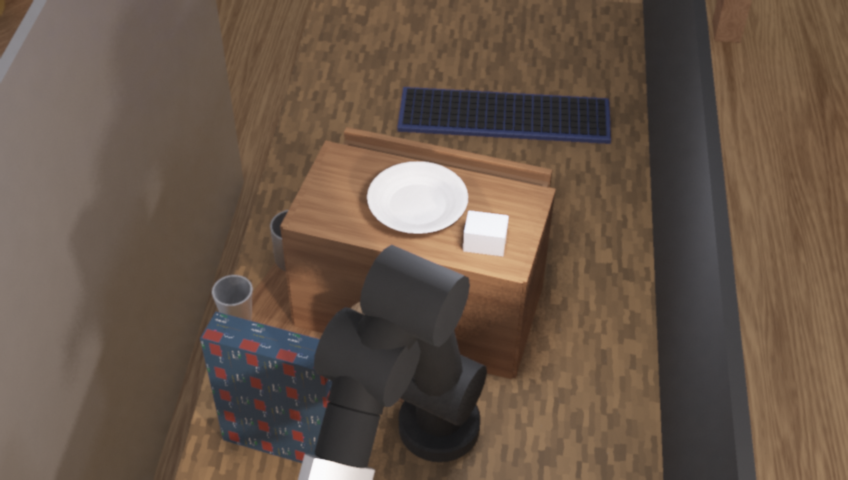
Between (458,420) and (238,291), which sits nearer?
(458,420)

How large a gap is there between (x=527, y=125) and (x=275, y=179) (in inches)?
20.58

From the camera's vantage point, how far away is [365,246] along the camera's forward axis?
1.76 metres

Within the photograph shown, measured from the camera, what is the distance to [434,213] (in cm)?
180.9

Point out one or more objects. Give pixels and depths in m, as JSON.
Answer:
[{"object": "cup", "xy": [234, 296], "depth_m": 1.968}, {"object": "plate", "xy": [417, 197], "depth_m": 1.833}]

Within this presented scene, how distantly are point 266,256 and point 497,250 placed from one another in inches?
20.76

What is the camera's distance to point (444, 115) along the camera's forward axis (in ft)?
7.64

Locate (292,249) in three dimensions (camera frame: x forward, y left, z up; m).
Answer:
(1.820, 0.211, -0.015)

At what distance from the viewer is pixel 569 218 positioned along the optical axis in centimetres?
215.5

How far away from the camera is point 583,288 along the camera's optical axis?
2037 millimetres

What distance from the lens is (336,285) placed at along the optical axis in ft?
6.08

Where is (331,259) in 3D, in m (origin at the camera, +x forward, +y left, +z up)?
(1.809, 0.148, -0.031)

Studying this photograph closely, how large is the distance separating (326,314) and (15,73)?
2.053 feet

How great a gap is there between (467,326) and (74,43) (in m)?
0.81

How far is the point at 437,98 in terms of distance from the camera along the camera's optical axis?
2363mm

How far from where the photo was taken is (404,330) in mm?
1459

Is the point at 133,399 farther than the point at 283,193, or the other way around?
the point at 133,399

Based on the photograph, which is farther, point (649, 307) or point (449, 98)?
point (449, 98)
